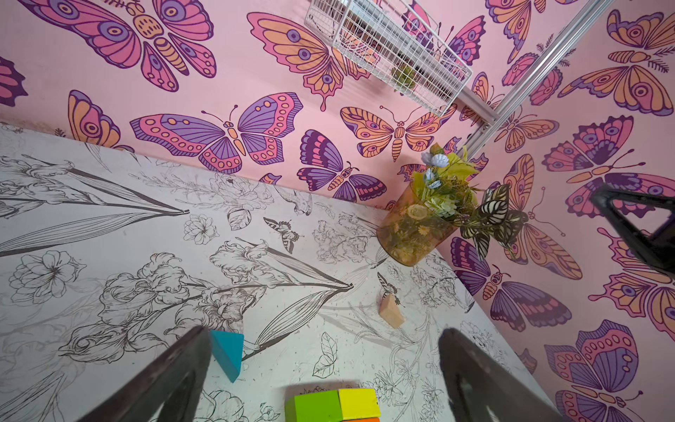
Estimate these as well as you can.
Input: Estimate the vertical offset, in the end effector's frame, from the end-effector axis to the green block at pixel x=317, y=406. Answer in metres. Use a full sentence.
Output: For the arm to point straight at the green block at pixel x=317, y=406, its up/down shift in the gripper frame is 0.236m down.
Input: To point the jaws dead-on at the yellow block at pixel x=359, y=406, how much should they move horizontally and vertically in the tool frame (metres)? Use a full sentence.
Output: The in-plane displacement from the gripper axis to the yellow block at pixel x=359, y=406 amounts to 0.043m to the right and 0.264m down.
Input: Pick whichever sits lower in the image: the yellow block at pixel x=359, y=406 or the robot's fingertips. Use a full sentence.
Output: The yellow block at pixel x=359, y=406 is lower in the image.
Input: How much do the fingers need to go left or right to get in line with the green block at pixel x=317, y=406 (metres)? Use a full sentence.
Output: Relative to the jaws, the side-to-side position of the green block at pixel x=317, y=406 is 0.010m to the left.
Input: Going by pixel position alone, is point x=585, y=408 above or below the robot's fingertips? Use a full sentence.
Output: Point x=585, y=408 appears below the robot's fingertips in the photo.
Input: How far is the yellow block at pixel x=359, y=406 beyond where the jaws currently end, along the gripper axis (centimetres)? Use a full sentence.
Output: Depth-wise, along the approach, the yellow block at pixel x=359, y=406 lies in front of the fingers by 10.1cm.
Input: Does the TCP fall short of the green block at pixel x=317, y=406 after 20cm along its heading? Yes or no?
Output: No.
